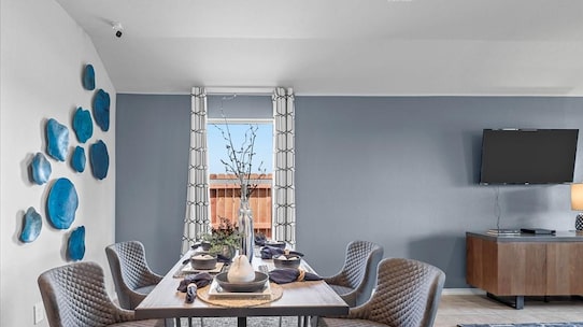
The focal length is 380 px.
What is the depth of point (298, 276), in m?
1.987
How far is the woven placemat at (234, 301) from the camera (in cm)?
160.6
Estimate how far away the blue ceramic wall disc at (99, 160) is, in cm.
372.3
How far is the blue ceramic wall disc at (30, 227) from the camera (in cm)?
252.1
